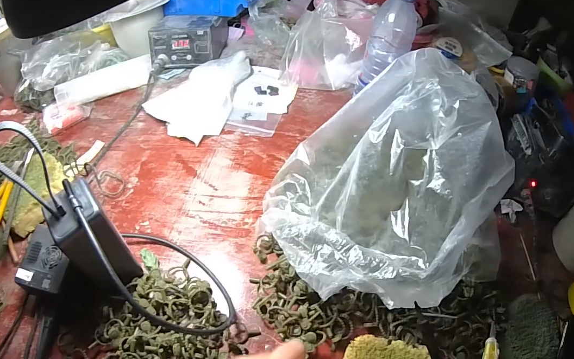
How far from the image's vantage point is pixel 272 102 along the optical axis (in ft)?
1.702

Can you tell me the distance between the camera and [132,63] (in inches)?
20.57

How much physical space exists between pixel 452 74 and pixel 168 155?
0.362 meters

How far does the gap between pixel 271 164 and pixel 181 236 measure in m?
0.151

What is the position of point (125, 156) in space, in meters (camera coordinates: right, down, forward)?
(-0.230, -0.042, 0.439)

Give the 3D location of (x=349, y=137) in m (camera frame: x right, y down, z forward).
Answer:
(0.061, -0.043, 0.322)

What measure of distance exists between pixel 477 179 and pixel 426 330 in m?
0.172

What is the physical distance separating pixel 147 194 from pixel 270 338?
0.237 meters

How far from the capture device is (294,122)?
499 millimetres

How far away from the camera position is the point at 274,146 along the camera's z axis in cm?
46.3

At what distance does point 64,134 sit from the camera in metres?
0.469

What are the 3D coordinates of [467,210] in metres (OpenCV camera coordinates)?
(0.153, 0.020, 0.251)

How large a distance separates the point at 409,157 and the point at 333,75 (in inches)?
12.15

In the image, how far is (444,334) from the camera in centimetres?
30.5

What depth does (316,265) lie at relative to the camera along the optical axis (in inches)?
10.55

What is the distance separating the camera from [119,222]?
0.373 meters

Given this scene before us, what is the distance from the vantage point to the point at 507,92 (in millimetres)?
542
